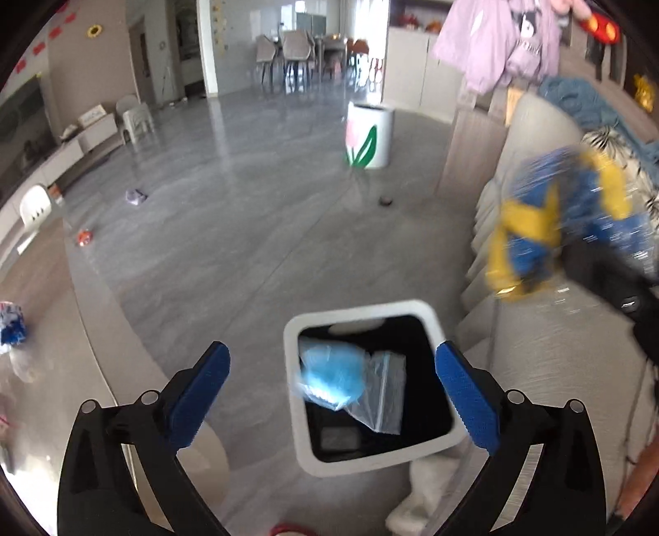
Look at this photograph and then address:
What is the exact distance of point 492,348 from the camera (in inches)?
13.23

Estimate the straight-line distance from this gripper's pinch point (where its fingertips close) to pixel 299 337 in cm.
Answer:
18.3

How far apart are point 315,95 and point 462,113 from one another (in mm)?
2152

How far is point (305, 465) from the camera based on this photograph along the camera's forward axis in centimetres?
20.4

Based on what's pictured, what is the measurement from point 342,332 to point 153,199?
1194 millimetres

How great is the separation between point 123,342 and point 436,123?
2.34 metres

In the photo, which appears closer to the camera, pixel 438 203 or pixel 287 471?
pixel 287 471

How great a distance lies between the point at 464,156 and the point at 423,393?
0.89 metres

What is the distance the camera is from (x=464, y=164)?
2.679 feet

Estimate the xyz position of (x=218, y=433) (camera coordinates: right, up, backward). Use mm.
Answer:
(-244, -344, -434)

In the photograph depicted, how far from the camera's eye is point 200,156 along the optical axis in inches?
49.49

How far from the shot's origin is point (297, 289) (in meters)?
0.68

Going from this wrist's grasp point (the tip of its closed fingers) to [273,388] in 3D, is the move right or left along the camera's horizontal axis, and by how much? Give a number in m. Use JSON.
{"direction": "left", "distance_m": 0.125}

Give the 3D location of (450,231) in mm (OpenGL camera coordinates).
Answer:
(431, 161, -831)

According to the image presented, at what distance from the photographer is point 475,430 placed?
0.205 feet

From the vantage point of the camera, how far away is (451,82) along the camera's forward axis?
1456 mm

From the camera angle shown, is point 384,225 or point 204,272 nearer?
point 204,272

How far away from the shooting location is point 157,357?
530 mm

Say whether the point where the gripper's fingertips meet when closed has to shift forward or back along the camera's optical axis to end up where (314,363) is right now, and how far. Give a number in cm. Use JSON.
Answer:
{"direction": "forward", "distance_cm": 14.3}

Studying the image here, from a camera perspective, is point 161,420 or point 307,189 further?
point 307,189

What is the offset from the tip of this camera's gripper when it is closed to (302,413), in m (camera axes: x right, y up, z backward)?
(-0.029, -0.112, -0.111)

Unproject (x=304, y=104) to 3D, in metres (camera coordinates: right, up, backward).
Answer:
(-0.239, 1.602, -1.969)

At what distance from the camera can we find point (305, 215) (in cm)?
86.8

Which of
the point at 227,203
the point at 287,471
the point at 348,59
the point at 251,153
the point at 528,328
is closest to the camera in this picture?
the point at 528,328

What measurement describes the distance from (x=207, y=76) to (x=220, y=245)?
3.34 m

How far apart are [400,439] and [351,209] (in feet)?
2.57

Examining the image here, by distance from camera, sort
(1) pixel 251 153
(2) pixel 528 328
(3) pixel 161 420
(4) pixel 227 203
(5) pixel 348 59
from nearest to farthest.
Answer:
1. (3) pixel 161 420
2. (2) pixel 528 328
3. (4) pixel 227 203
4. (1) pixel 251 153
5. (5) pixel 348 59
